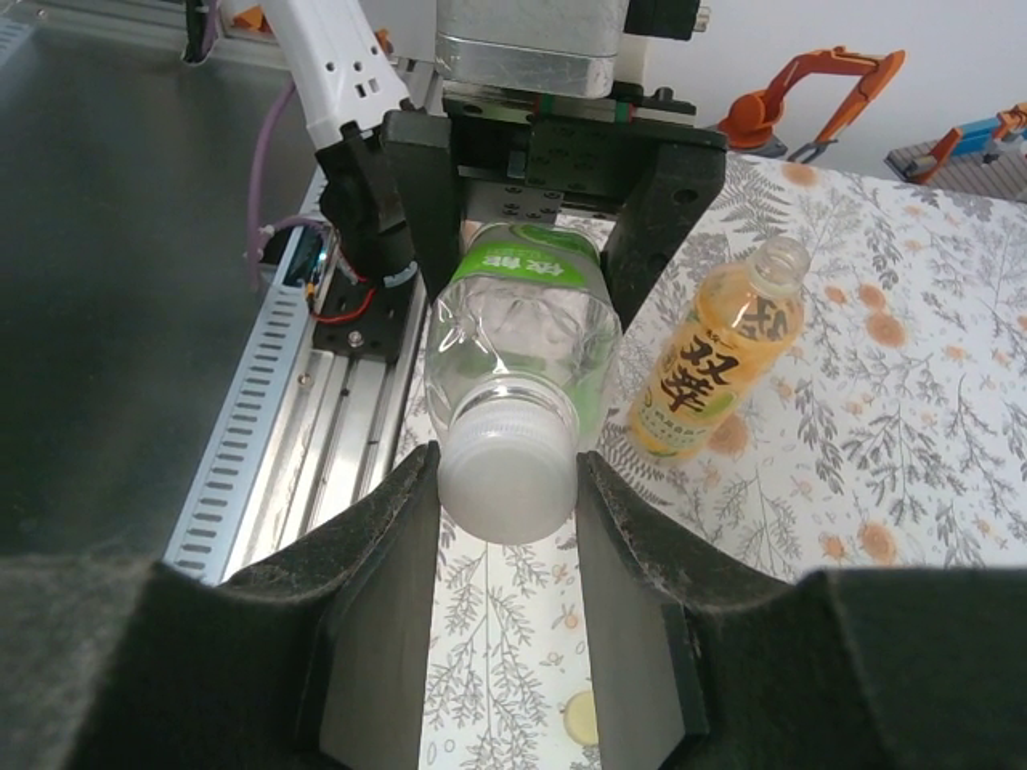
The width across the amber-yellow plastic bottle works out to 2.3 inches.
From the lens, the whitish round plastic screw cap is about 5.4 inches away.
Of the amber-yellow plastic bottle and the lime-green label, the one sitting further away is the amber-yellow plastic bottle.
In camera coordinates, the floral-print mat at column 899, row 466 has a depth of 20.4 inches.
